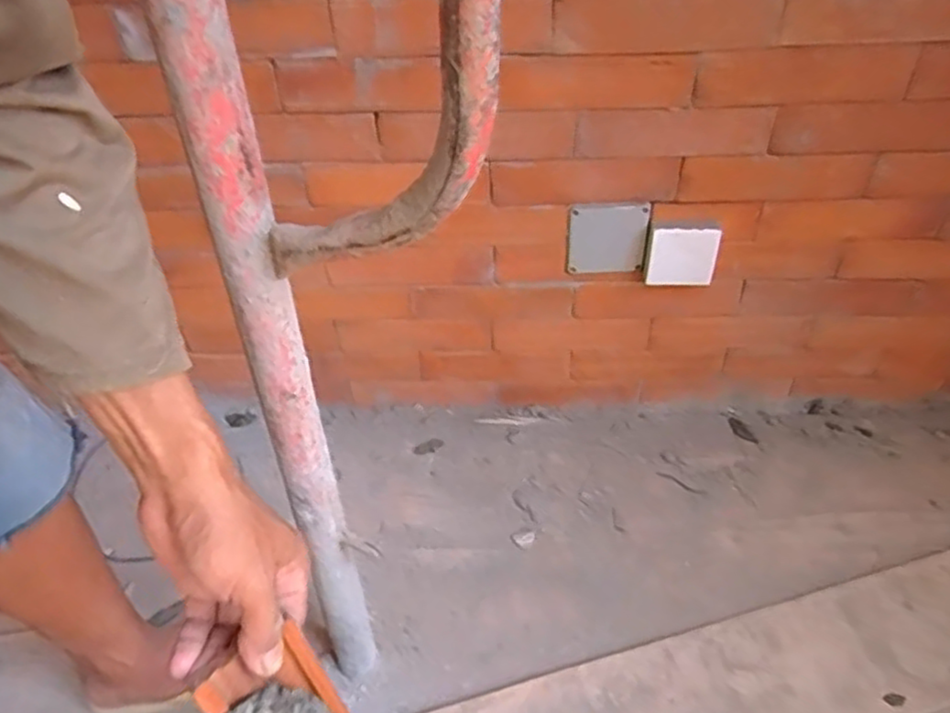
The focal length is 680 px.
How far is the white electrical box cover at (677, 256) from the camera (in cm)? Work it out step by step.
Edge pixels: (645, 255), (718, 255)
Actual span ≈ 9.6 cm
Span in the image = 718 - 645 = 73 px
Depth = focal length * actual span / span in the image = 680 * 9.6 / 73 = 89.4 cm
